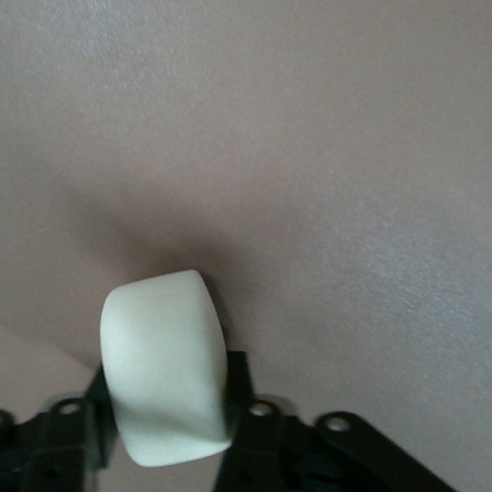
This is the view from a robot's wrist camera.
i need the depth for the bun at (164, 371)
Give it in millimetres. 125 millimetres
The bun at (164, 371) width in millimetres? 36 millimetres
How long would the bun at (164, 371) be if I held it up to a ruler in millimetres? 55 millimetres
